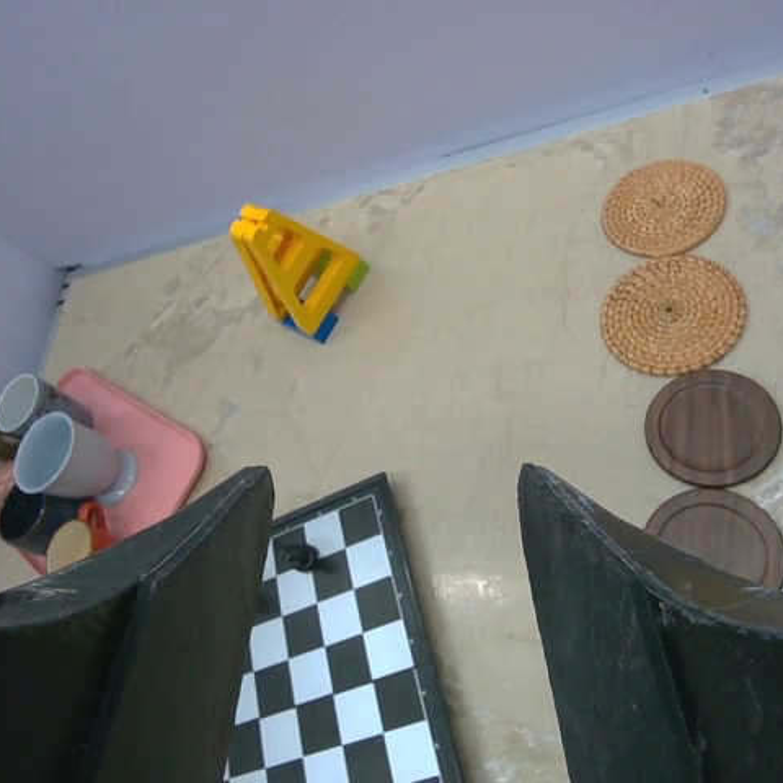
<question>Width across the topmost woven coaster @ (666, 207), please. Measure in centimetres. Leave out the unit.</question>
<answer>9.7</answer>
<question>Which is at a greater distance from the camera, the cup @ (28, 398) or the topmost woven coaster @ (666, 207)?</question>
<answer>cup</answer>
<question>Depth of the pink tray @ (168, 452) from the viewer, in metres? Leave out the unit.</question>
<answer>0.702</answer>
